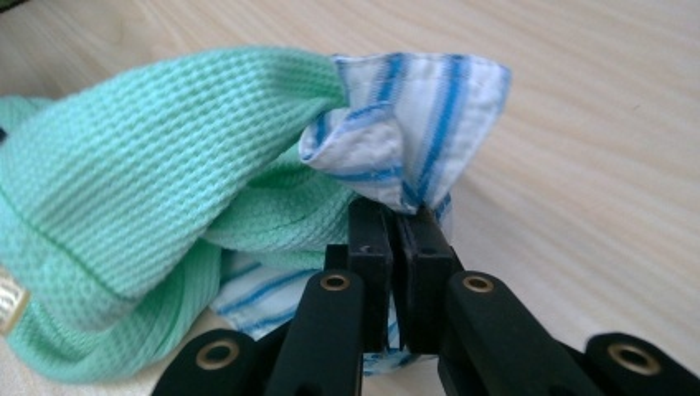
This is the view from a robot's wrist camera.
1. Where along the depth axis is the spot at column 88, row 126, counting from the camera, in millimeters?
79 millimeters
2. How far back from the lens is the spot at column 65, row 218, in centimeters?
9.4 centimeters
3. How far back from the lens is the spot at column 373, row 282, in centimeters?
7.4 centimeters
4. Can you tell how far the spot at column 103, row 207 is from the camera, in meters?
0.094 meters
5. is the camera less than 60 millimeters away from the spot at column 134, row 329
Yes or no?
no
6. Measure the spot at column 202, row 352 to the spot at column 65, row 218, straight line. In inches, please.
2.7 inches
